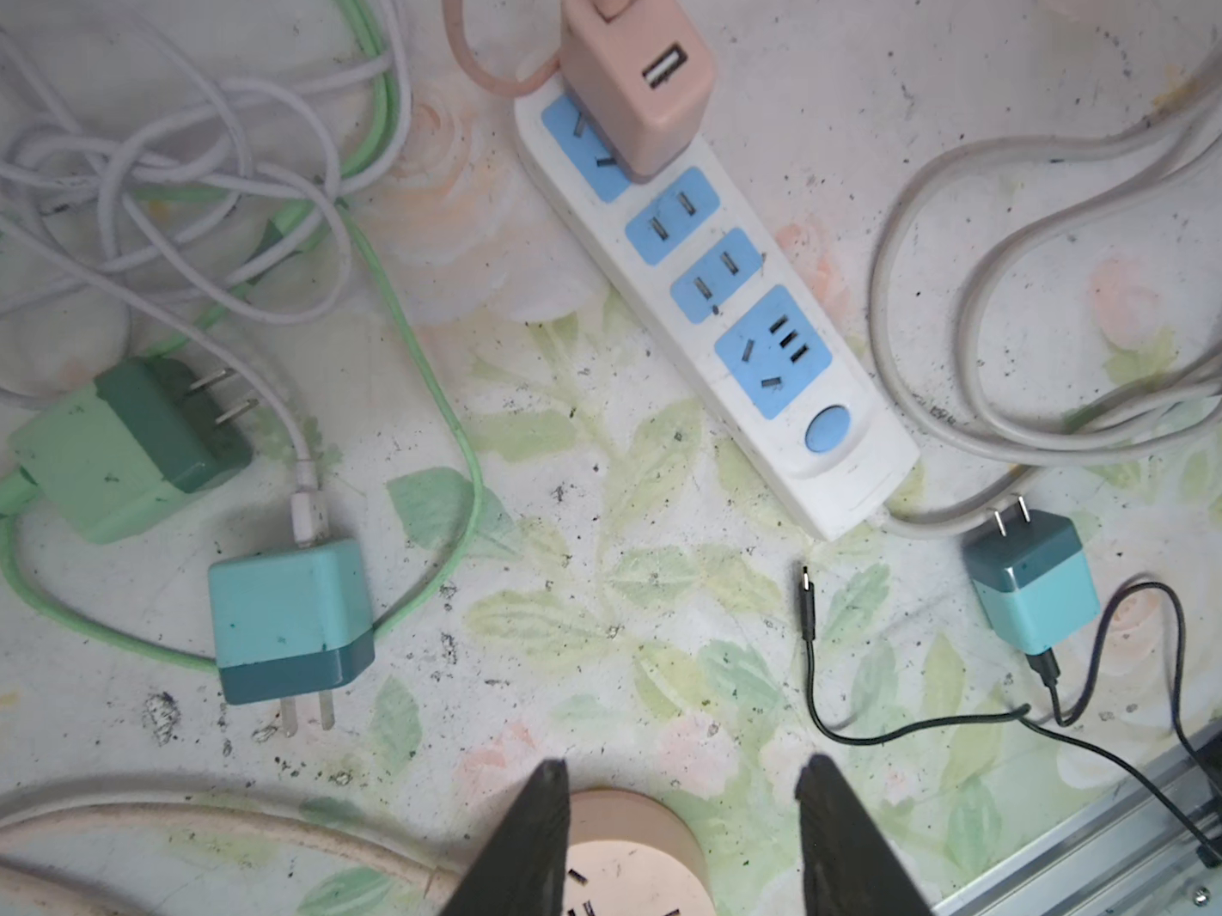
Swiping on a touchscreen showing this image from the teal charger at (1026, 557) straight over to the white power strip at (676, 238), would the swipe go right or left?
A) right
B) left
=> B
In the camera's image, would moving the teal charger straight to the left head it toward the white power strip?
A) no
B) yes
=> B
